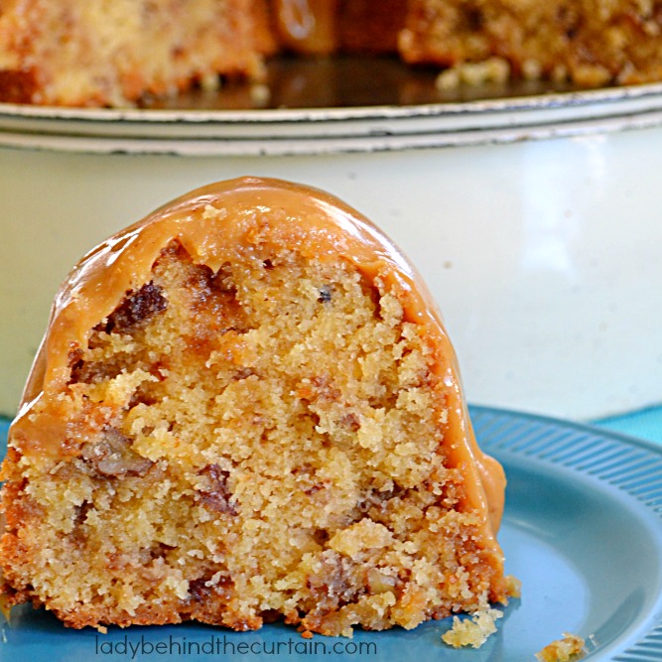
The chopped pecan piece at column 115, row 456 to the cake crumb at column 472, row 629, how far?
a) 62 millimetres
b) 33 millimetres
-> a)
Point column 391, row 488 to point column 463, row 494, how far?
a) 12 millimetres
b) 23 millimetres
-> a)
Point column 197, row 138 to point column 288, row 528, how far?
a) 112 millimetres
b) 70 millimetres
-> a)
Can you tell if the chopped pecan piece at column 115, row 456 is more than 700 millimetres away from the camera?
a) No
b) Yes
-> a)
